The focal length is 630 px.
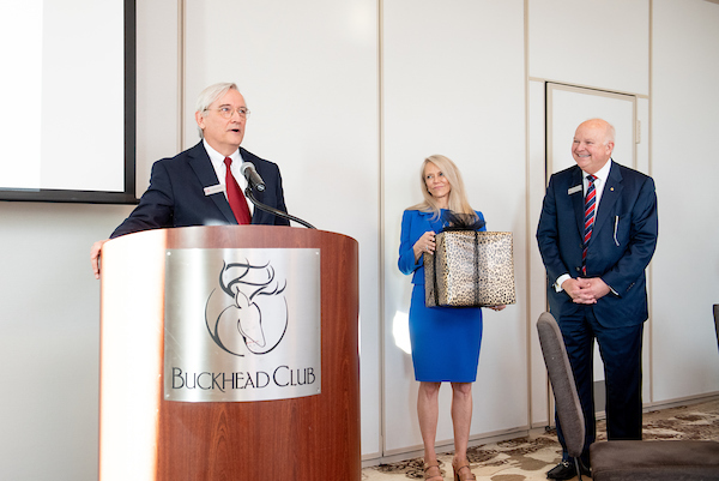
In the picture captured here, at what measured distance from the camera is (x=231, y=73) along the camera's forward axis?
3.49 m

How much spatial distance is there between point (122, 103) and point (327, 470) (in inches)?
85.6

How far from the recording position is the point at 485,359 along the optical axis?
14.2ft

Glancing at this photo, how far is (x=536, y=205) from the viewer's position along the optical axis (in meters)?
4.64

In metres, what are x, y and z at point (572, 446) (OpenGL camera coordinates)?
(0.74, -0.72, -2.18)

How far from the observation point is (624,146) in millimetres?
5109

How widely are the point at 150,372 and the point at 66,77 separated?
6.46 feet

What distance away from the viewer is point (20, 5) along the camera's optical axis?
292 centimetres

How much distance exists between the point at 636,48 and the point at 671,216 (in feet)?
4.73

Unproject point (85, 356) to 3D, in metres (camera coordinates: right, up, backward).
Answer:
(-1.35, -0.57, -3.09)

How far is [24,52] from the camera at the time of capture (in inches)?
115

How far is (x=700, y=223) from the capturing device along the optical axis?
5.54 m

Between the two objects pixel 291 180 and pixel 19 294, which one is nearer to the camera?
pixel 19 294

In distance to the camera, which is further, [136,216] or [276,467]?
[136,216]

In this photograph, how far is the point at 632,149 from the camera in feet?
16.9

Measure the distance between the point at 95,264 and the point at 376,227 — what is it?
2246 mm

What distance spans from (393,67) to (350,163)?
71 cm

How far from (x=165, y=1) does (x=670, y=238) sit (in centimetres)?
437

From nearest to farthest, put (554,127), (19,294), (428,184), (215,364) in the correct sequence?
(215,364) → (19,294) → (428,184) → (554,127)

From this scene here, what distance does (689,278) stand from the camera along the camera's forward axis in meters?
5.45

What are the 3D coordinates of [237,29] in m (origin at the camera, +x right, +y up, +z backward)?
(-0.68, 1.18, -3.52)

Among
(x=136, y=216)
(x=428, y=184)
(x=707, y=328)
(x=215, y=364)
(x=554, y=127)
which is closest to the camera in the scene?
(x=215, y=364)

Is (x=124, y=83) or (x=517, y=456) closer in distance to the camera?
(x=124, y=83)
